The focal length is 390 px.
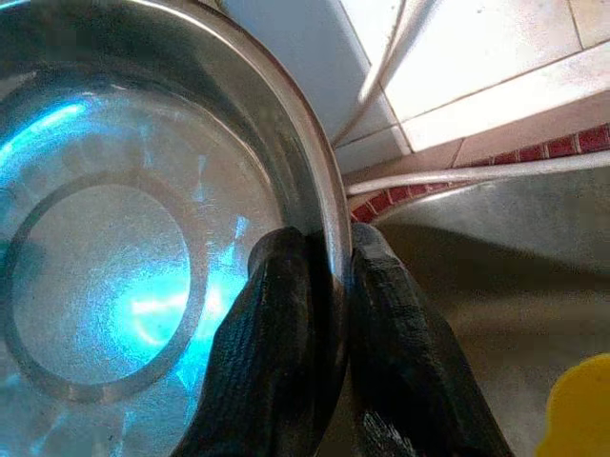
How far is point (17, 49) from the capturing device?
4.86 inches

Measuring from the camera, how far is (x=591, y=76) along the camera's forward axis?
29.7 cm

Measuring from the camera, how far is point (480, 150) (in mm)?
328

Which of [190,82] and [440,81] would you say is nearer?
[190,82]

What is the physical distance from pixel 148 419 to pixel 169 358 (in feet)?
0.06

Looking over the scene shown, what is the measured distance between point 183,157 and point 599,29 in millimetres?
327

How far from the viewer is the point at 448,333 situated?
0.214 feet

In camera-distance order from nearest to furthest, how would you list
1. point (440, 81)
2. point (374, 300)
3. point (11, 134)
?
1. point (374, 300)
2. point (11, 134)
3. point (440, 81)

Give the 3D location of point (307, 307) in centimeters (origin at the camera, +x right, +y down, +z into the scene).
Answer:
(0.1, 1.5, 6.8)

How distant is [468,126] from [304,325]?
35.7 cm

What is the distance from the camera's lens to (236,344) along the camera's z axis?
0.06 meters

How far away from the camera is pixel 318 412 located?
0.234ft

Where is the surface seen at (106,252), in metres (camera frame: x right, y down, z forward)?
(-0.062, 0.009, 0.118)

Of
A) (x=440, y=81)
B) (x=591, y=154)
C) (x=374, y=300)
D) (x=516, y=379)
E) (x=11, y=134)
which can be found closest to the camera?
(x=374, y=300)

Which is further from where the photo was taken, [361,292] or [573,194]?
[573,194]

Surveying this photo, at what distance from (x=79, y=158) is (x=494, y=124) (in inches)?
13.52

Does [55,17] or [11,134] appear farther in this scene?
[11,134]

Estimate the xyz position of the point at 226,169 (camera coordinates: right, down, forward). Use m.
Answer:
(-0.024, -0.017, 0.119)

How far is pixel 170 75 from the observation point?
11.6 cm

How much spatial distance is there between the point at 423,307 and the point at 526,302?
318mm

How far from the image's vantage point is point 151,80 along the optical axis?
0.398 feet

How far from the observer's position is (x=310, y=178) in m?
0.08

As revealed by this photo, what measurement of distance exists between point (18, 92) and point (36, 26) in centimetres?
2.8
